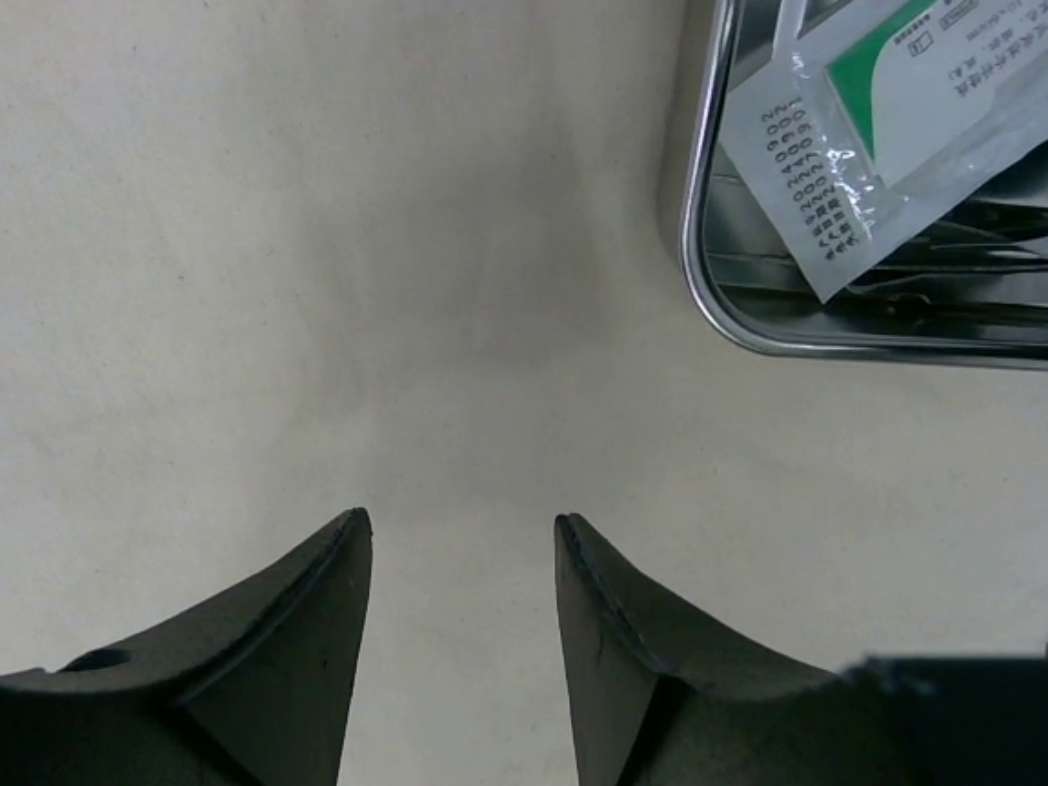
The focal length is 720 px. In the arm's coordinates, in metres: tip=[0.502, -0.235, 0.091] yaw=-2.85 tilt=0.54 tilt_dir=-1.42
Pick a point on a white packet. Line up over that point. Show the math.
White packet: at (879, 117)
Where the gripper would land: (457, 422)
Gap right in the picture ≈ 0.106 m
Gap up in the picture ≈ 0.083 m
Picture right, in the arm's axes = (cos(yaw), sin(yaw)) = (cos(-2.85), sin(-2.85)) = (-0.958, -0.287)
Picture up, in the arm's axes = (-sin(yaw), cos(yaw)) = (0.287, -0.958)
Move = gap right · picture right + gap up · picture up = 0.106 · (-0.958, -0.287) + 0.083 · (0.287, -0.958) = (-0.078, -0.110) m
New position = tip + move = (0.502, -0.235) + (-0.078, -0.110) = (0.424, -0.345) m
Length of the move = √((-0.078)² + (-0.110)²) = 0.135 m
Already lined up (within 0.02 m)? 0.135 ≥ 0.02, so no
